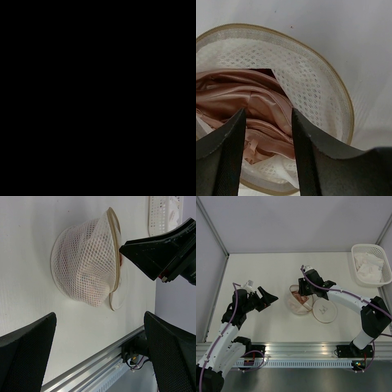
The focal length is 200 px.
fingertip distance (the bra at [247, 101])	2 inches
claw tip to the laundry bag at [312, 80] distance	2 inches
